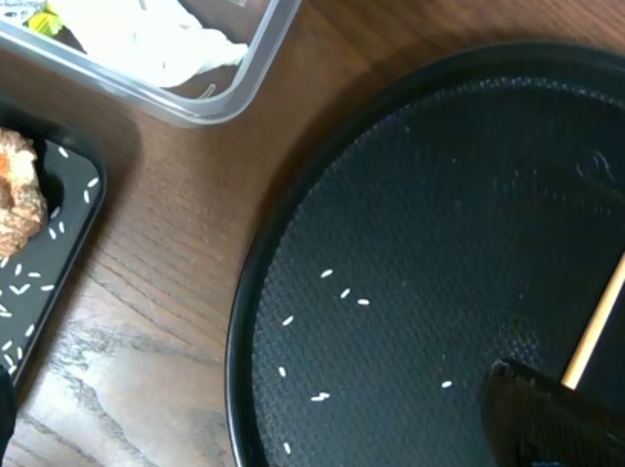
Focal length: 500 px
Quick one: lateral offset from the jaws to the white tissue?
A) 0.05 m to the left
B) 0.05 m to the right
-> A
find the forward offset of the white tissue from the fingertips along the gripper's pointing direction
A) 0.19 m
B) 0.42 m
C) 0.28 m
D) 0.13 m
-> A
